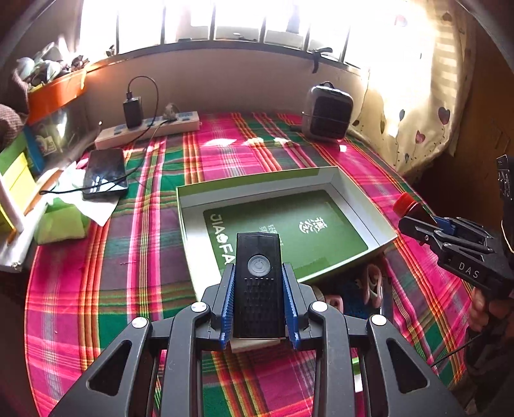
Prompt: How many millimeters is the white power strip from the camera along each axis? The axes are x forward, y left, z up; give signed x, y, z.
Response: [328, 312, 180]

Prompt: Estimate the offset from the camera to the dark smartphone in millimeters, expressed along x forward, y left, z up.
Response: [261, 260, 91]

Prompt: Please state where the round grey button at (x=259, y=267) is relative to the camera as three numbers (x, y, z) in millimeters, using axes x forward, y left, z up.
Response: [110, -2, -28]

